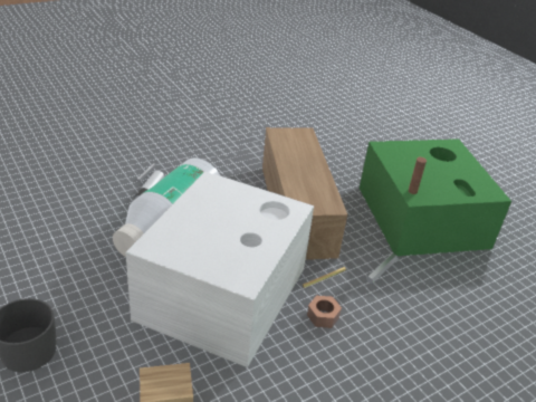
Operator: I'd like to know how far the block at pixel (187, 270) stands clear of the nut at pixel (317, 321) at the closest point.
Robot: 2.4 centimetres
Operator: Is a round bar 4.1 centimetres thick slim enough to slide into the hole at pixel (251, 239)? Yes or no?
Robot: no
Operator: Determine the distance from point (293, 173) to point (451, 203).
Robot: 16.2 centimetres
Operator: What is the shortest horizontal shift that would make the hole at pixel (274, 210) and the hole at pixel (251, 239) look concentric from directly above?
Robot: 4.7 centimetres
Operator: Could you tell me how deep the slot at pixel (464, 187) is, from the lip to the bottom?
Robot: 0.7 centimetres
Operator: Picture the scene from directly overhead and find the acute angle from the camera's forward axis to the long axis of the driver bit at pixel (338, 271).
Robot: 53 degrees
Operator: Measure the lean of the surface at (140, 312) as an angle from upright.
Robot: 0 degrees
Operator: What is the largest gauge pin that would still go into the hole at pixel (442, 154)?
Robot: 3.0 centimetres
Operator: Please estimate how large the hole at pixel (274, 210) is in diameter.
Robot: 2.7 centimetres
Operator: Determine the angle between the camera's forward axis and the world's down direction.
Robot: 54 degrees
